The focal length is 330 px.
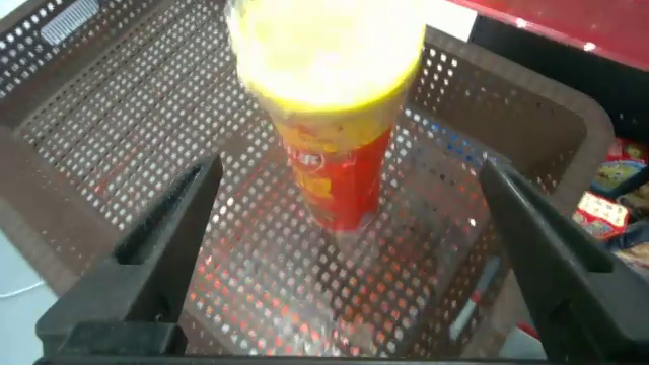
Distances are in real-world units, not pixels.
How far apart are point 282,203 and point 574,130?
245mm

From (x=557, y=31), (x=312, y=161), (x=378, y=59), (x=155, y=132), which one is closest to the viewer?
(x=378, y=59)

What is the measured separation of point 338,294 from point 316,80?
215 millimetres

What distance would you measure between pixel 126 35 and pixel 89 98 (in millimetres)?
89

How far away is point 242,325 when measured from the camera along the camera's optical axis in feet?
0.913

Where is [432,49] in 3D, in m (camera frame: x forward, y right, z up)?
(0.279, 0.091, 0.116)

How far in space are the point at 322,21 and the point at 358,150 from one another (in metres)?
0.052

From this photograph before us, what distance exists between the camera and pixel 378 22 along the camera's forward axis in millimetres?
116

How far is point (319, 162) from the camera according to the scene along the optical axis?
0.151 metres

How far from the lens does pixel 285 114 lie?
0.117 meters

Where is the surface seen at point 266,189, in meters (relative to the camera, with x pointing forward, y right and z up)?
(0.320, -0.056, -0.002)

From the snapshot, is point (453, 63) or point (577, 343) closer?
point (577, 343)

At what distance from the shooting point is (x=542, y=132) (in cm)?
27.0

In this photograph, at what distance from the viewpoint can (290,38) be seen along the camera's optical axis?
0.114 m

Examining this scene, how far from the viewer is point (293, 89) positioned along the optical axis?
0.361 feet

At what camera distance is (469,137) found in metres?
0.318

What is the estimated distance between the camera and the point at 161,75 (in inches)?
14.53

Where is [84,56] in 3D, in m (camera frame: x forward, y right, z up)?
(0.378, -0.275, 0.150)

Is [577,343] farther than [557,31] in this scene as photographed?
No

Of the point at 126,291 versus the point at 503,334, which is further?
the point at 503,334

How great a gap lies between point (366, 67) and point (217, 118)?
10.57 inches

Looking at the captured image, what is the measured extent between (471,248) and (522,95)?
132mm

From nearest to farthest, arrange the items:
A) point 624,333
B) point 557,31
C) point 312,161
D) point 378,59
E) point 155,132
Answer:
point 624,333 < point 378,59 < point 312,161 < point 557,31 < point 155,132
